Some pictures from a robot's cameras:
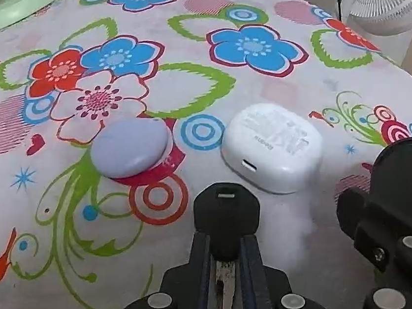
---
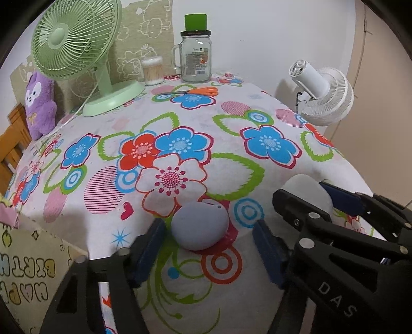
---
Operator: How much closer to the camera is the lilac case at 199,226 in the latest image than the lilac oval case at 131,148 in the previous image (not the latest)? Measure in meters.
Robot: 0.042
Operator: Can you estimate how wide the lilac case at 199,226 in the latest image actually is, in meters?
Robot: 0.045
